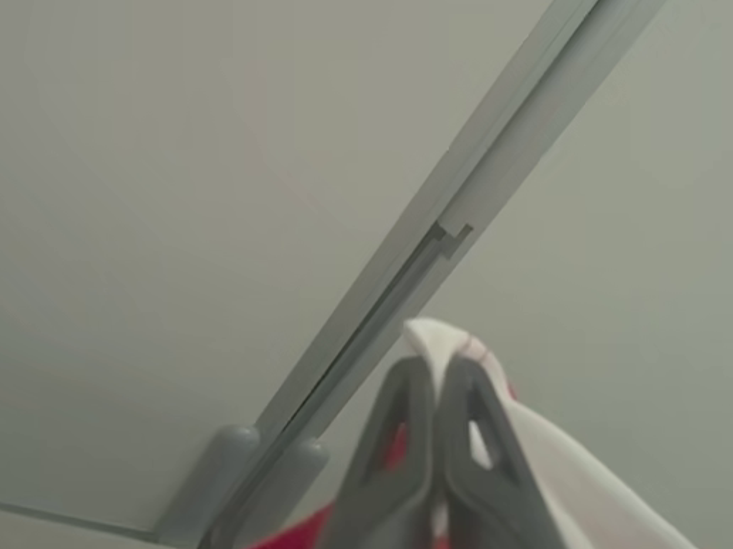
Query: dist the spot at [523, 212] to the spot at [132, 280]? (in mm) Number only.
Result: 300
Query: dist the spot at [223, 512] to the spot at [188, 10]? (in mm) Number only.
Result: 449
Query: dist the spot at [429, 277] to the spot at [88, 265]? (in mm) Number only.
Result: 252
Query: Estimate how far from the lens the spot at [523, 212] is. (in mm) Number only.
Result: 558
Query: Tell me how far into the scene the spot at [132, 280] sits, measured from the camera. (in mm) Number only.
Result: 528
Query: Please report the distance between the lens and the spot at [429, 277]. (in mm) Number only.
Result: 575
